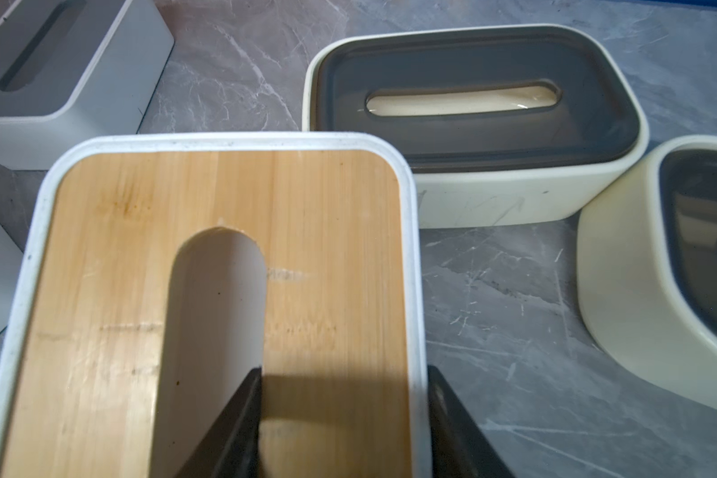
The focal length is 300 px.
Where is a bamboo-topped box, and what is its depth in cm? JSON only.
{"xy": [226, 192], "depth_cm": 10.6}
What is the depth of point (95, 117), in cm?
24.5
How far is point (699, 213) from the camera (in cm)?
15.9
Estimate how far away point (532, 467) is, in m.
0.164
